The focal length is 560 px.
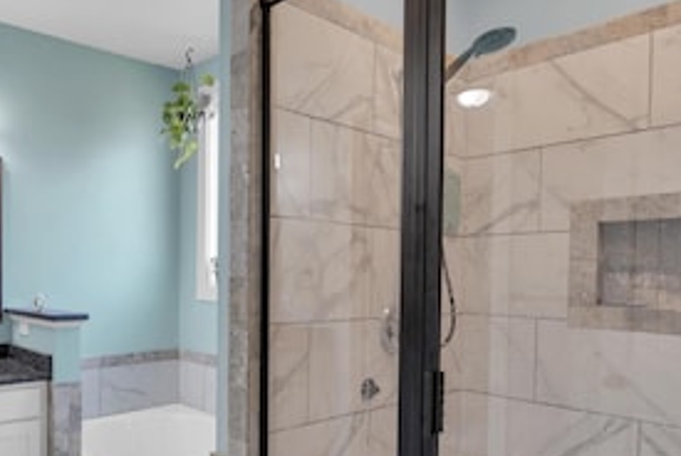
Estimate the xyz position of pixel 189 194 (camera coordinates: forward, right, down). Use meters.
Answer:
(3.68, -1.06, -0.22)

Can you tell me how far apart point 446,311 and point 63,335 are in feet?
6.14

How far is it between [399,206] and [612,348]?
96 cm

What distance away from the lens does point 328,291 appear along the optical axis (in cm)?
175

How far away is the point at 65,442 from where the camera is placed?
7.76 ft

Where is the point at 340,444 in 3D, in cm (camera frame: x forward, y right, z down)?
(171, -3, 65)

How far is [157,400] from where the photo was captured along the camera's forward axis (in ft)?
11.3

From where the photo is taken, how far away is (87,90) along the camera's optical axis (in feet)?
10.5

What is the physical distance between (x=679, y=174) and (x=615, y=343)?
516 millimetres

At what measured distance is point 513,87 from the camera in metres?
2.05

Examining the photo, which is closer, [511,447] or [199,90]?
[511,447]

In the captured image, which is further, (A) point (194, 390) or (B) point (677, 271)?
(A) point (194, 390)

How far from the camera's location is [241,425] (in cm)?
157

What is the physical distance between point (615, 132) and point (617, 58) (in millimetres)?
232

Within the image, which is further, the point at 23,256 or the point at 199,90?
the point at 199,90

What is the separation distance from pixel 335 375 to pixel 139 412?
6.62 feet

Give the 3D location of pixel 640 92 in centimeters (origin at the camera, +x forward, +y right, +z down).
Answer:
(201, 82, -38)

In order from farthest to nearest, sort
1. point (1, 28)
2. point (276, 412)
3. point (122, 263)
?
point (122, 263)
point (1, 28)
point (276, 412)

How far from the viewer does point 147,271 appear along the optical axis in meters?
3.50

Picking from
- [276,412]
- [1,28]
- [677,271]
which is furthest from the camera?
[1,28]

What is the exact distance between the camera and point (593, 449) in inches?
78.7

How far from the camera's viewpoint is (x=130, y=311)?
3.38m

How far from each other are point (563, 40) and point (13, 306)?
2770 mm
